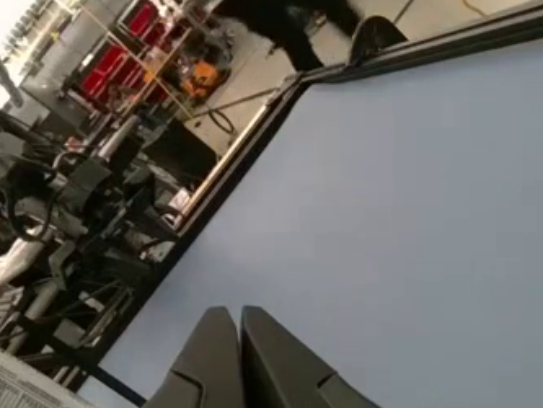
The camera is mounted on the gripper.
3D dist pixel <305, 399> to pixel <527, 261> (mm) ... 250
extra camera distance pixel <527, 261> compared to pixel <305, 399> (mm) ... 217
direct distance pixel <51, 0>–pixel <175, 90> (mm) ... 1171
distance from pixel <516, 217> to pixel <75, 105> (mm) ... 4077
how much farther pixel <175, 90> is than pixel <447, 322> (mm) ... 3890
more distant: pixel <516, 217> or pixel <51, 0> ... pixel <51, 0>
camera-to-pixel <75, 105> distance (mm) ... 3953
